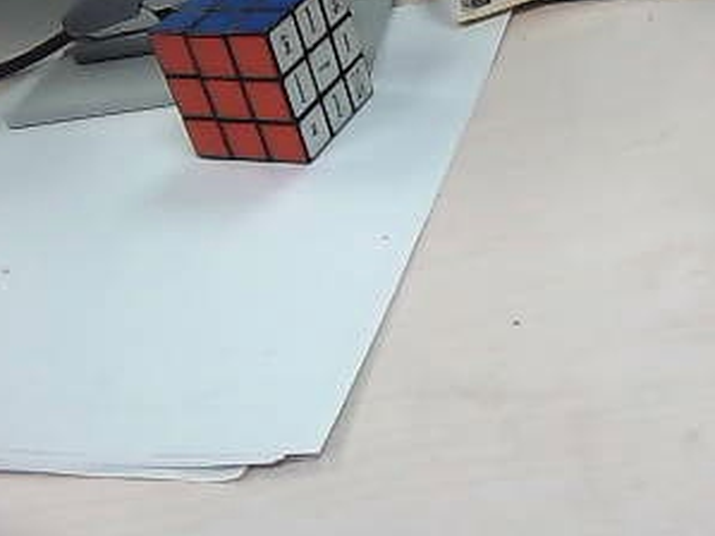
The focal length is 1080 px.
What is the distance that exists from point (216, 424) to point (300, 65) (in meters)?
0.164

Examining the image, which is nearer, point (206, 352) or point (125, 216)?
point (206, 352)

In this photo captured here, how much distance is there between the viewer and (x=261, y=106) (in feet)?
1.421

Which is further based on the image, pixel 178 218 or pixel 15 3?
pixel 15 3

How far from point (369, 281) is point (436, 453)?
0.087 m

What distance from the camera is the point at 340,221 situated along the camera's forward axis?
1.310 ft

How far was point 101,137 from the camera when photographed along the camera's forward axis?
20.10 inches

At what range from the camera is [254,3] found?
1.434 ft

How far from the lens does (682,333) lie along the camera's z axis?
30.2 cm

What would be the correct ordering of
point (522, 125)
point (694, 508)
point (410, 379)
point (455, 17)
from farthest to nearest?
point (455, 17)
point (522, 125)
point (410, 379)
point (694, 508)

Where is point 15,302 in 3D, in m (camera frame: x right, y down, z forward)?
(-0.125, 0.013, 0.412)

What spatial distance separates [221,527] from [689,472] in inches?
4.82

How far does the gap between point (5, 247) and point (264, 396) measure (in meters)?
0.168

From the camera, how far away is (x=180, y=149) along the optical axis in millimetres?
481

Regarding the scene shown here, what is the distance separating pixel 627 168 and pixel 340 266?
107 millimetres

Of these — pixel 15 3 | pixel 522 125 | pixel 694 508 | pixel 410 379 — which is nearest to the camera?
pixel 694 508

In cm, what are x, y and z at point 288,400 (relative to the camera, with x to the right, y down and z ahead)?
(-2.0, 3.9, 32.5)

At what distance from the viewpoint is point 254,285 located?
380mm

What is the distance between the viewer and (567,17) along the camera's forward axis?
1.599ft

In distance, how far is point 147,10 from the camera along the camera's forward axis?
1.814ft

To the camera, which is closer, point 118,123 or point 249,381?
point 249,381

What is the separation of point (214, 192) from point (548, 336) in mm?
176

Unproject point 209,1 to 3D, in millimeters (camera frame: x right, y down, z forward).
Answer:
(-60, -109, 449)
